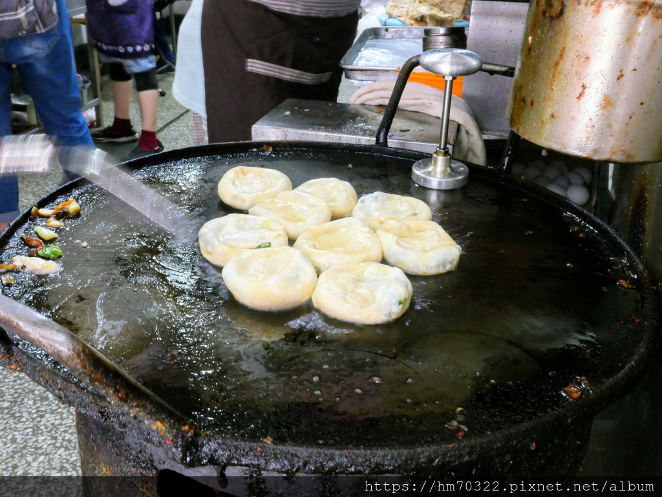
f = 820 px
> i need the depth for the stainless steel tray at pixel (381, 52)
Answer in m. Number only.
1.52
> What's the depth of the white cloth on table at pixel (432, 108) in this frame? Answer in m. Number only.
1.28
